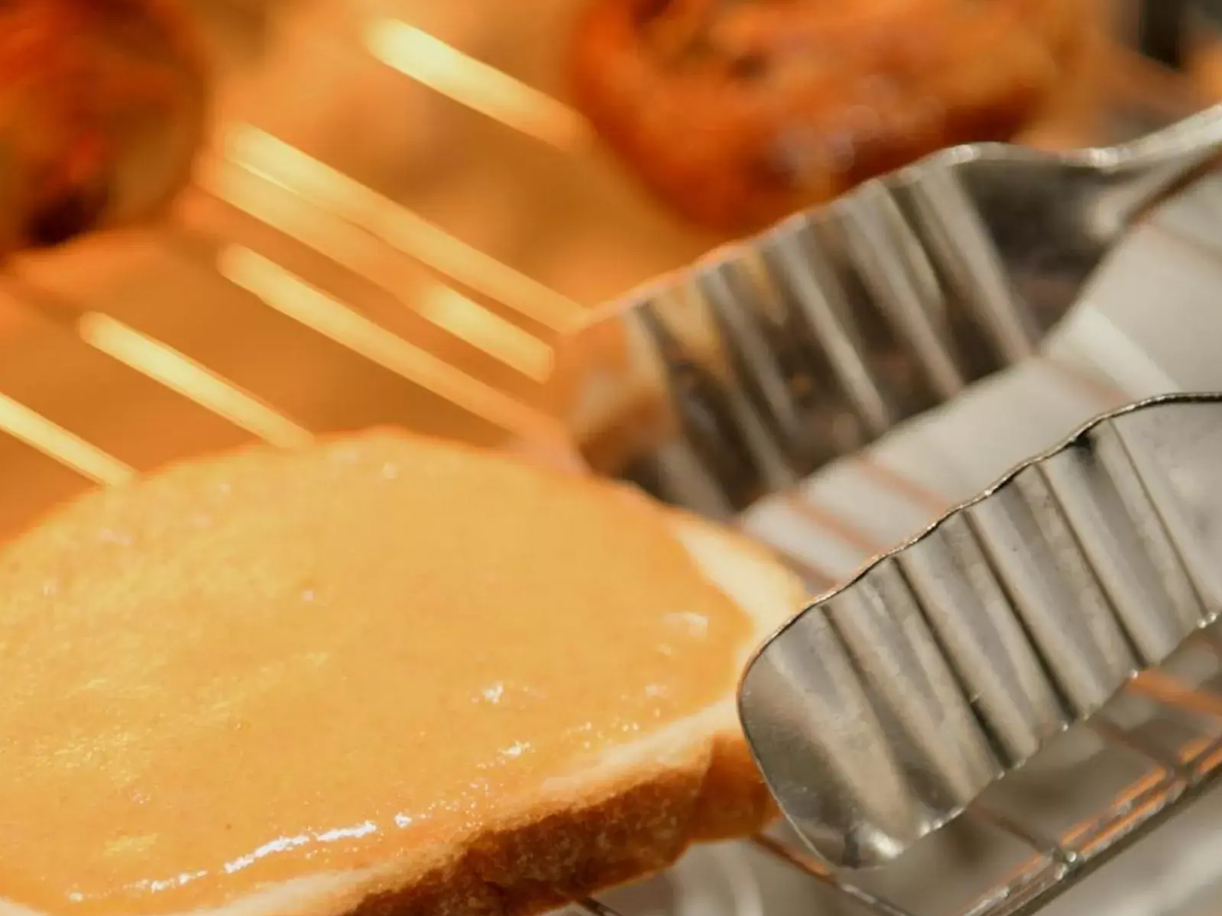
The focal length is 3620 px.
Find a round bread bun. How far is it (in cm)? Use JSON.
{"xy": [810, 45], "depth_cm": 57.3}
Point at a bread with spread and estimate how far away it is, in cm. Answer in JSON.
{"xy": [286, 737], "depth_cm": 45.1}
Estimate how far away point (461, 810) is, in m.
0.447
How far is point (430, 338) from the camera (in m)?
0.584
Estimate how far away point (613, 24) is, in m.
0.589
